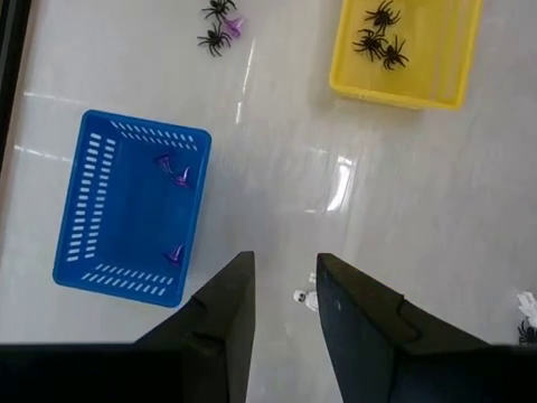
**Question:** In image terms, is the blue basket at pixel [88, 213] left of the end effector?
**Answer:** Yep.

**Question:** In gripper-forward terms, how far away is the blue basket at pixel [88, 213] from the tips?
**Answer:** 21.8 cm.

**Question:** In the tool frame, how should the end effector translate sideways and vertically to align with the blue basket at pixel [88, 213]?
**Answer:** Left by 16.5 cm; down by 6.7 cm.

